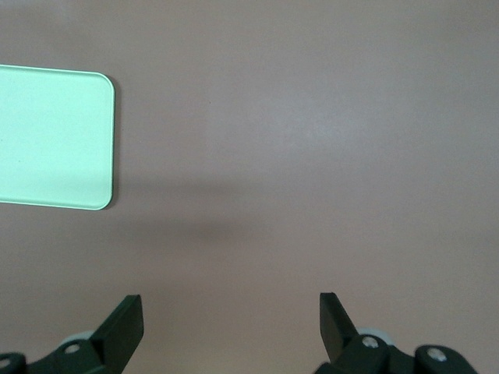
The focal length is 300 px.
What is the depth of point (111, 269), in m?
0.628
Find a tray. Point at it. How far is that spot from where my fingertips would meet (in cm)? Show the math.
Where the fingertips would meet: at (231, 298), depth ≈ 16.4 cm
Tray: at (56, 112), depth ≈ 58.4 cm
Ahead = object depth - fingertip depth = 58.4 - 16.4 = 42.0 cm
Right of the fingertips ≈ -37.0 cm
Down from the fingertips ≈ -20.8 cm
Total distance = √(ahead² + right² + down²) = √(42.0² + (-37.0)² + (-20.8)²) = 59.7 cm
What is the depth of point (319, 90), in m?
0.566
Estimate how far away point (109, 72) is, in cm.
57.2
